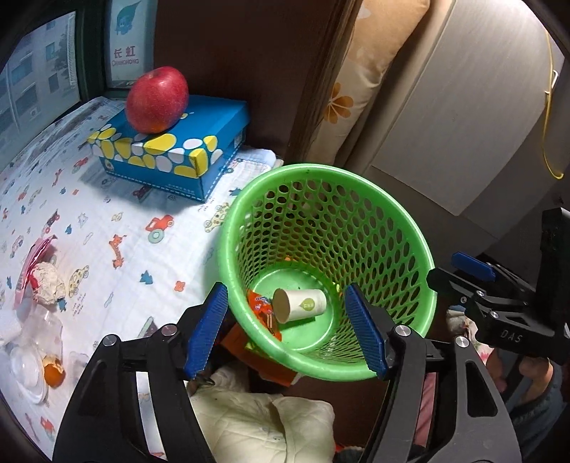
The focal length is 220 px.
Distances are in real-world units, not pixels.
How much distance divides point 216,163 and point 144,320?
0.21m

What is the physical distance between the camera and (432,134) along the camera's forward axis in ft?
1.40

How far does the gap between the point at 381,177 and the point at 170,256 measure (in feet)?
1.90

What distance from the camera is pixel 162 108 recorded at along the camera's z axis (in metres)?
0.19

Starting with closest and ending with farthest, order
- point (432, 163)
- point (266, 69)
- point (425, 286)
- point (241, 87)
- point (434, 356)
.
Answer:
point (434, 356)
point (425, 286)
point (266, 69)
point (241, 87)
point (432, 163)

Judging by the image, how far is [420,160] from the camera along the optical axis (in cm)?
49.6

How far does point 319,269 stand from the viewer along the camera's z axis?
45.7 cm

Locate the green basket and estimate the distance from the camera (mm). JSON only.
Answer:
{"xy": [420, 249], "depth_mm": 261}

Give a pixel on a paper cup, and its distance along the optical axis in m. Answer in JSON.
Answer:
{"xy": [300, 305], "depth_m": 0.357}

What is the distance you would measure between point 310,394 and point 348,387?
0.17 meters

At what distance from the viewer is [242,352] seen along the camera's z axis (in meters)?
0.42

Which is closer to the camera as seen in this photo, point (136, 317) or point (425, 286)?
point (136, 317)

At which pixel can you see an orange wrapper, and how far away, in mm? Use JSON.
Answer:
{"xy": [263, 311], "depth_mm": 354}

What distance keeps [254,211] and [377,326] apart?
0.702ft

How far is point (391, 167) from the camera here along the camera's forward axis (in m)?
0.55

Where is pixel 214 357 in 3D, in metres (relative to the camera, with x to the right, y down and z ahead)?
(-0.178, 0.315, 0.457)

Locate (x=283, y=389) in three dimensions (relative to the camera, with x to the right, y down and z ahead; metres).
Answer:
(-0.013, 0.560, 0.624)

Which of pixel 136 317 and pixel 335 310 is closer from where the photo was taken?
pixel 136 317

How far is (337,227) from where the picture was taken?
370mm

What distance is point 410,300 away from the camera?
0.25m
